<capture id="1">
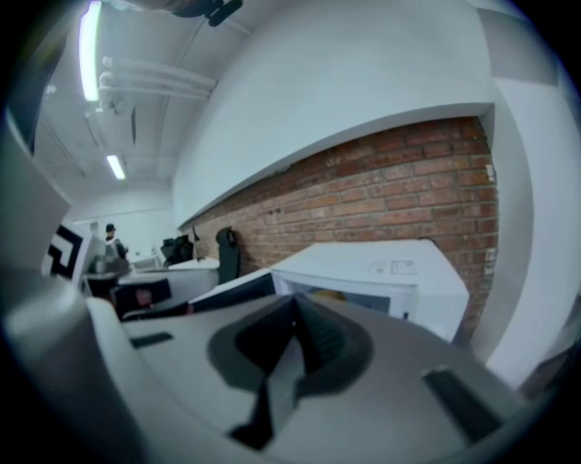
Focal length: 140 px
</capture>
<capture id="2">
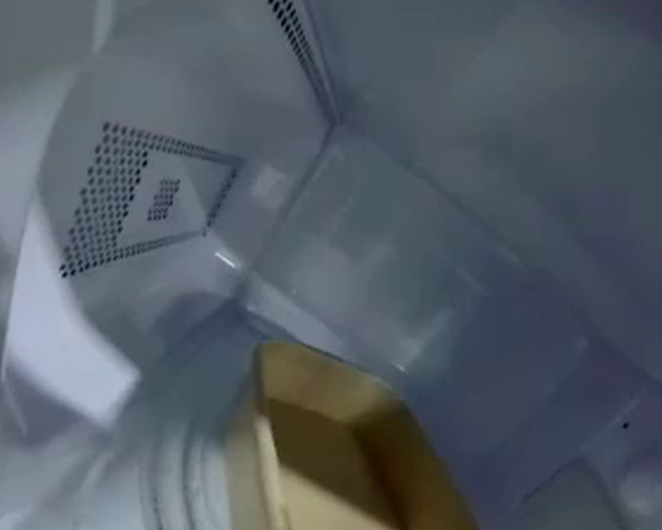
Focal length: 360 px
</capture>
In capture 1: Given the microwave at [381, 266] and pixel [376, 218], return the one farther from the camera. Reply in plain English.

I'd go with pixel [376, 218].

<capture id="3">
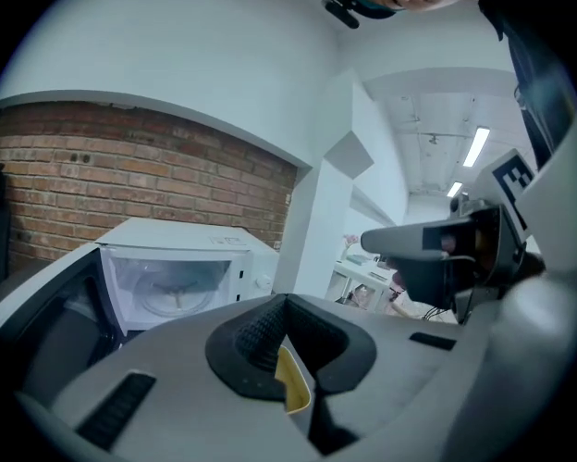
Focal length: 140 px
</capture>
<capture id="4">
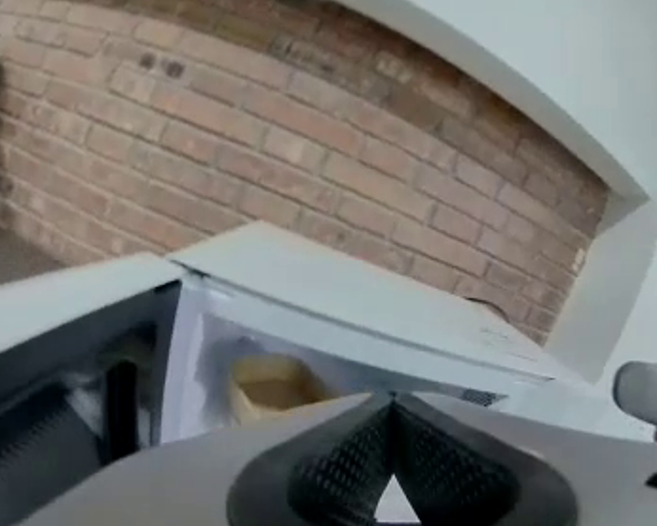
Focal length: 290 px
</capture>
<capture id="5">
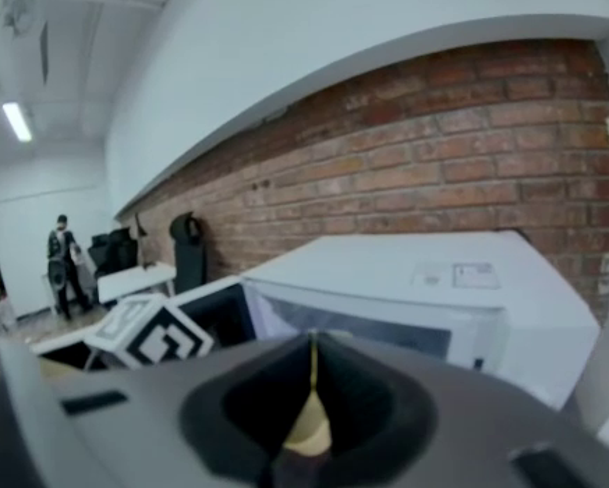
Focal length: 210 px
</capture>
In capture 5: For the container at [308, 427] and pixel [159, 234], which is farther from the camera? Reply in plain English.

Pixel [159, 234], it's more distant.

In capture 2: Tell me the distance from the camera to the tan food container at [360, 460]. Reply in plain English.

Estimated at 16.7cm.

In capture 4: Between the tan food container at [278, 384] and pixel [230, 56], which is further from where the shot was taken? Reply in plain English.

Pixel [230, 56] sits farther back.

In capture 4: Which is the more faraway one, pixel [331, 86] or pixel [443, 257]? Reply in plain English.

My answer is pixel [443, 257].

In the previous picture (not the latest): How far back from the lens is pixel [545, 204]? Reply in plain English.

Around 54.0cm.

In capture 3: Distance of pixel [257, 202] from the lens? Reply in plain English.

Approximately 73.1cm.

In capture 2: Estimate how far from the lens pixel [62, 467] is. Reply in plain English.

9.5cm or so.

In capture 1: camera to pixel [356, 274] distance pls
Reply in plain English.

About 25.3cm from the camera.

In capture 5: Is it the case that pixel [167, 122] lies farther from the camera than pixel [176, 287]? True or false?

False.

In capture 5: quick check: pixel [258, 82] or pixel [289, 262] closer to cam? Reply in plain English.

Pixel [289, 262] sits closer.

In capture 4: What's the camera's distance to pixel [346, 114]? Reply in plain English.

Estimated at 49.8cm.

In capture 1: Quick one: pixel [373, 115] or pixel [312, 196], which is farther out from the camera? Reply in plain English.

Pixel [312, 196], by depth.

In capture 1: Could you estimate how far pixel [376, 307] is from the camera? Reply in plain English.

Pixel [376, 307] sits about 37.2cm away.

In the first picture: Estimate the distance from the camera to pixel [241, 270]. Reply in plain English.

Depth: 126.8cm.

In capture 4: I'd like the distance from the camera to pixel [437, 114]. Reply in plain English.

Approximately 49.7cm.

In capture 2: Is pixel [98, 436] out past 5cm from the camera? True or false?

True.

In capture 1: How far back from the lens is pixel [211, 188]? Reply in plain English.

It's roughly 112.3cm from the lens.

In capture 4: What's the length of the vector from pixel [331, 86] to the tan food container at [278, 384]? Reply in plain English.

It's about 51.1cm.

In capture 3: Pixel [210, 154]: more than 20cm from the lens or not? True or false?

True.

